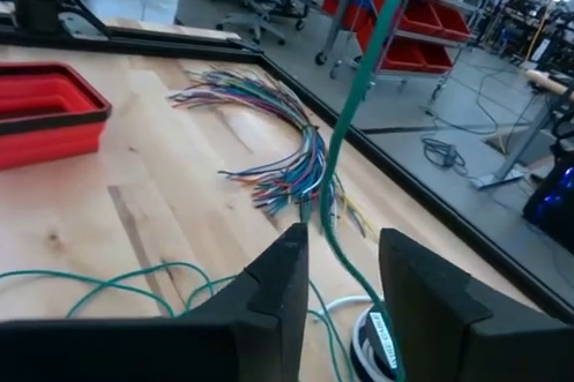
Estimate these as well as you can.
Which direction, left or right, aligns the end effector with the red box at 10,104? The answer is left.
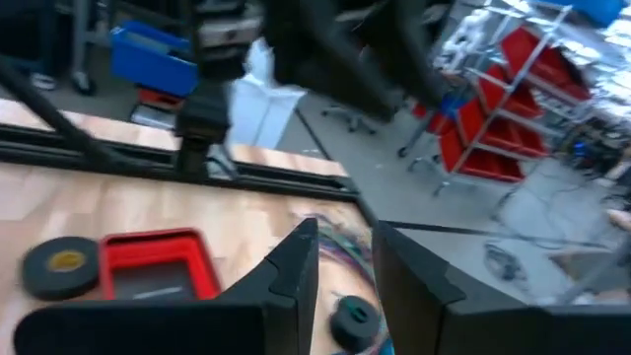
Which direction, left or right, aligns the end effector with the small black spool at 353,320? The answer is right.
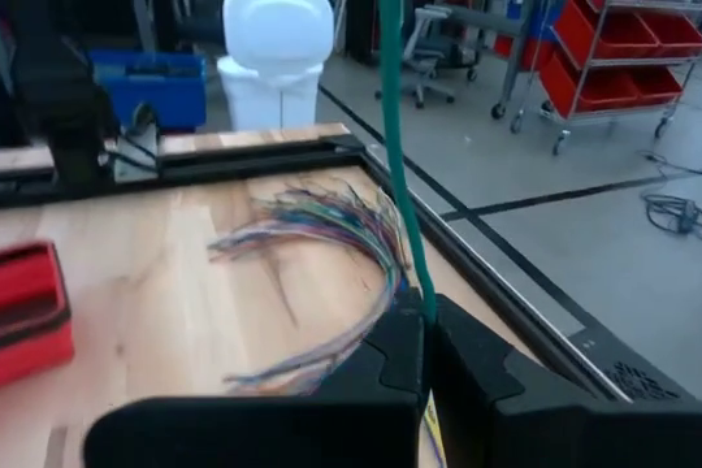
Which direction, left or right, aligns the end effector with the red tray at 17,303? The answer is left.
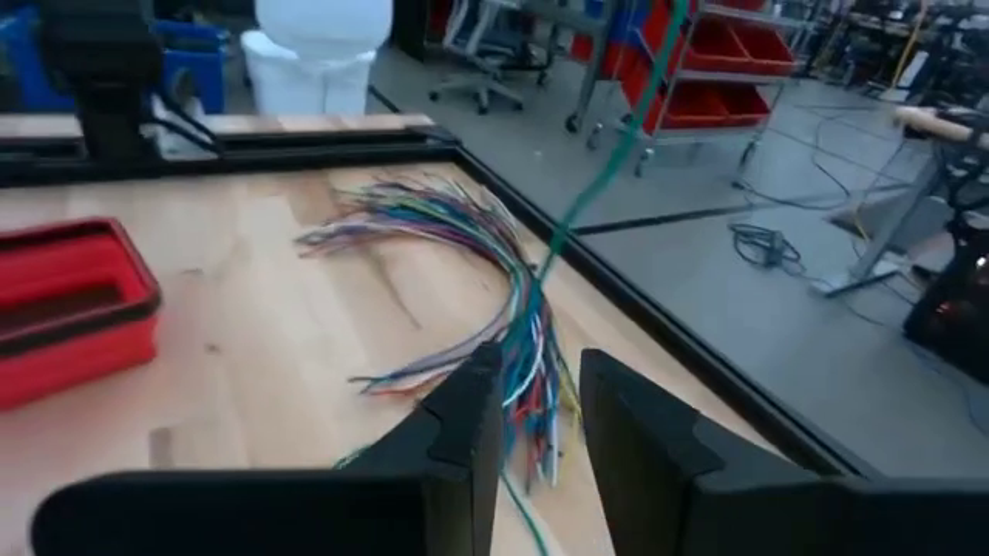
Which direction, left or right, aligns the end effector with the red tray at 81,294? The answer is left.
